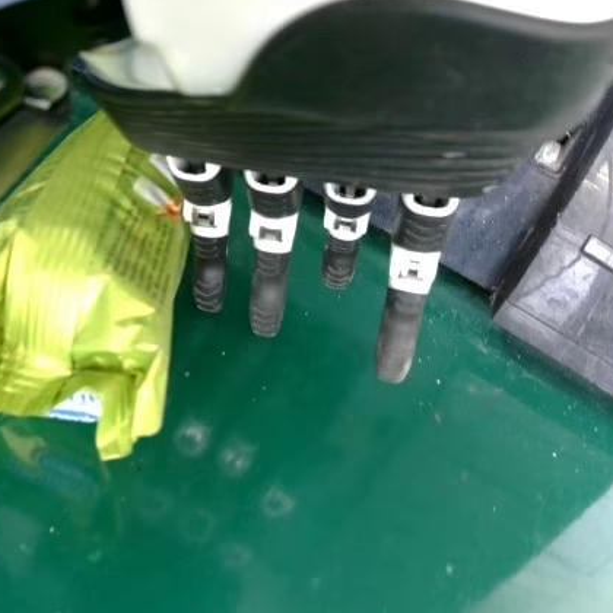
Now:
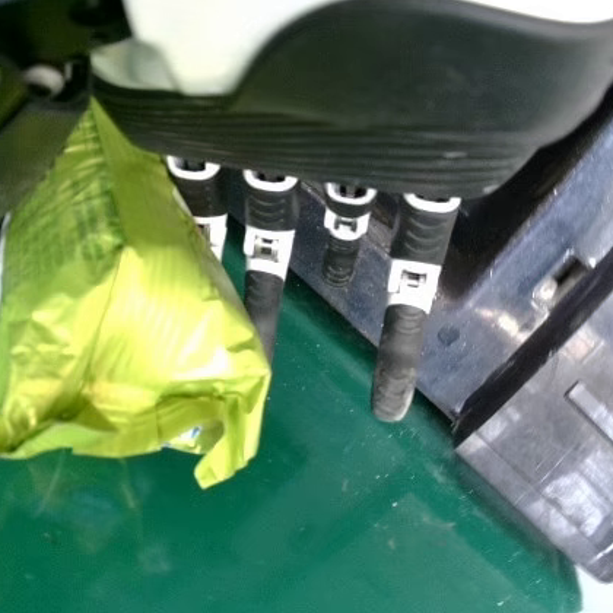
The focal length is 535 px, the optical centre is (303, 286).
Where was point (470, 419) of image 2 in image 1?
[504, 290]
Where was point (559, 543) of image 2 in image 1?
[610, 391]
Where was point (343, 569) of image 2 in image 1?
[397, 446]
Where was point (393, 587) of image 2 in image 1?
[446, 454]
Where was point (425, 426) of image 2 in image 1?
[466, 305]
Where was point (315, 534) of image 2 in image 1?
[367, 421]
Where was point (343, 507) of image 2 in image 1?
[391, 392]
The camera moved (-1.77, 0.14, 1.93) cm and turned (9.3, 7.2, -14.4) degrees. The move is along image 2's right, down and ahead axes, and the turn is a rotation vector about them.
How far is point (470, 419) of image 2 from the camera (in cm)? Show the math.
Match in image 1: (504, 290)
Lens distortion: too large to triangulate
Depth by eye: about 21.4 cm
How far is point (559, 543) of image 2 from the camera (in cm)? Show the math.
Match in image 1: (610, 391)
Lens distortion: too large to triangulate
Depth by eye: about 19.1 cm
